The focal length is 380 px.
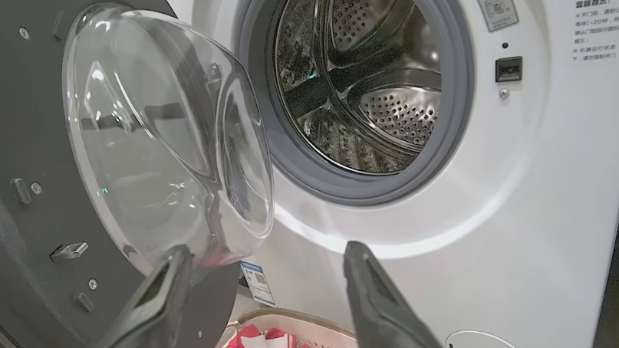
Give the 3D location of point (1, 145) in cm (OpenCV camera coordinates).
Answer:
(-17.6, -1.7, 19.2)

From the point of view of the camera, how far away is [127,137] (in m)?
0.272

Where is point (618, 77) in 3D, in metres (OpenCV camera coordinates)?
(0.246, -0.077, 0.323)

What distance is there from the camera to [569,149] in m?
0.366

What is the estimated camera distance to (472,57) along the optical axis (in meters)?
0.394

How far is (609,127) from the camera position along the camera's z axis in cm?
34.2

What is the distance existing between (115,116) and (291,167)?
13.84 inches

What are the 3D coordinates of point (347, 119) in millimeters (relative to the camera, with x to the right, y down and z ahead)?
(72, -104, 744)

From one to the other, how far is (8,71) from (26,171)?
0.062 meters

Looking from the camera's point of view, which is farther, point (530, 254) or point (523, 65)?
point (530, 254)

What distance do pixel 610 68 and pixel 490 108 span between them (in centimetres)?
10.1

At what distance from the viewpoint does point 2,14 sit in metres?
0.210

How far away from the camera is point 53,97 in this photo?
0.237 meters

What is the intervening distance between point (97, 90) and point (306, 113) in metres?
0.459

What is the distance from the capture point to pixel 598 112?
0.341 metres

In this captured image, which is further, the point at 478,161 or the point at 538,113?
the point at 478,161

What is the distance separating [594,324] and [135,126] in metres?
0.515

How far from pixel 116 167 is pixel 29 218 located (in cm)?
7.3

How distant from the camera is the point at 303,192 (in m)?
0.615

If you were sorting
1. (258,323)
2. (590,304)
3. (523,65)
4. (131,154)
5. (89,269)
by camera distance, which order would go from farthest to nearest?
(258,323), (590,304), (523,65), (131,154), (89,269)

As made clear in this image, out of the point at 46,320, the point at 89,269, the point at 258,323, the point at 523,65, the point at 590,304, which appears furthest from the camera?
the point at 258,323

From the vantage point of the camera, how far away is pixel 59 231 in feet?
0.721

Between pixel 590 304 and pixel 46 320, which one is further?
pixel 590 304
